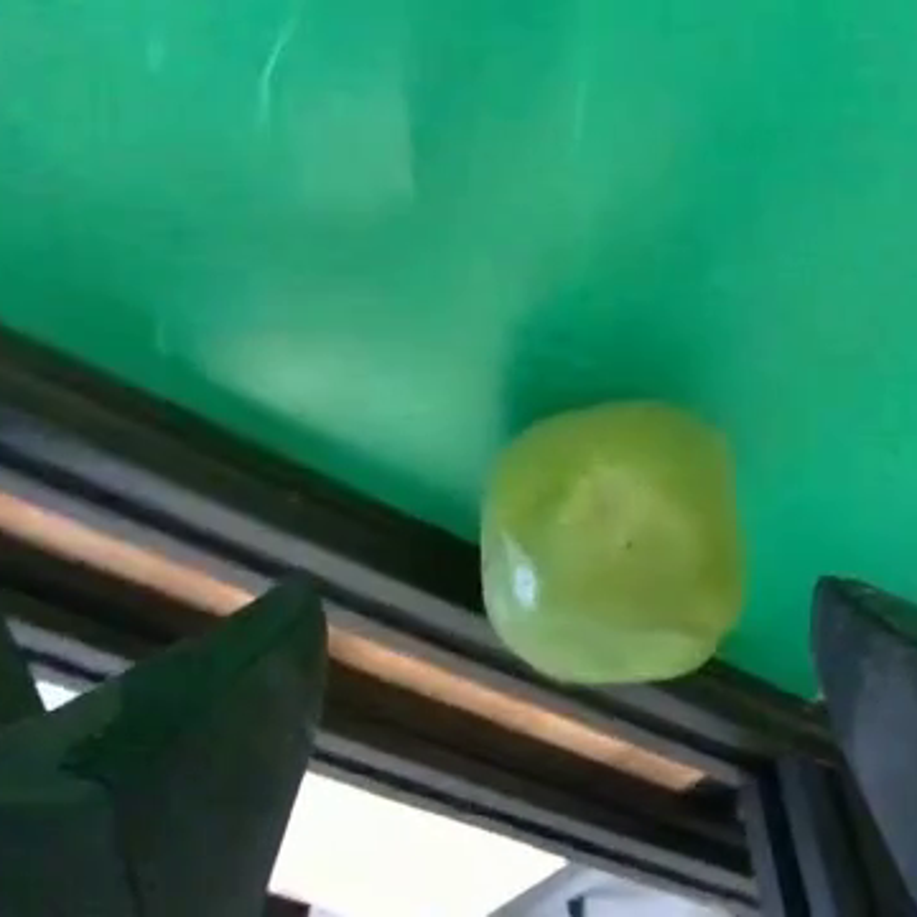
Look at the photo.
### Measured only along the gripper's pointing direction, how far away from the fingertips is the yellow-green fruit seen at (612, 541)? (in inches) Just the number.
0.8

